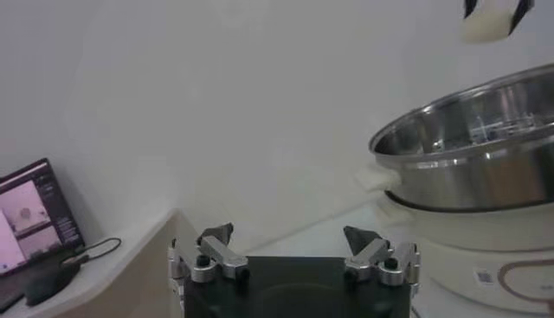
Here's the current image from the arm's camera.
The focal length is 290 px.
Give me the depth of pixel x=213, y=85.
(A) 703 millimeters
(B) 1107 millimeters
(A) 703 millimeters
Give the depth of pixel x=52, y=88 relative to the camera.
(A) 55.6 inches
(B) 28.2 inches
(B) 28.2 inches
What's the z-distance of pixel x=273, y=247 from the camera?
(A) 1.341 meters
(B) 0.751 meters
(B) 0.751 meters
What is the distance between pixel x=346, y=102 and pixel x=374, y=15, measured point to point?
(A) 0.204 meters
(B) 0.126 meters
(A) 0.204 meters
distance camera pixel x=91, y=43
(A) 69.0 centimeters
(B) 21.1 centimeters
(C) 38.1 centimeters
(A) 69.0 centimeters
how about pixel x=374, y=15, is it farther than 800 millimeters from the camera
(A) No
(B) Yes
(A) No
